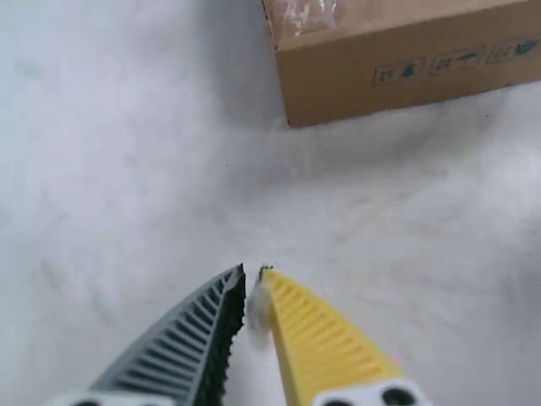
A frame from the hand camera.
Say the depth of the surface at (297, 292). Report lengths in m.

0.12 m.

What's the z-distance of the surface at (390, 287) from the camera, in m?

0.17 m.

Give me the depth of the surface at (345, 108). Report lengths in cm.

19 cm.

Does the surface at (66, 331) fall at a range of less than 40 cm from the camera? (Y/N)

Y.

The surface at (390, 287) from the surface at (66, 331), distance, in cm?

15 cm.

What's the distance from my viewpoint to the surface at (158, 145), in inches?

8 in.

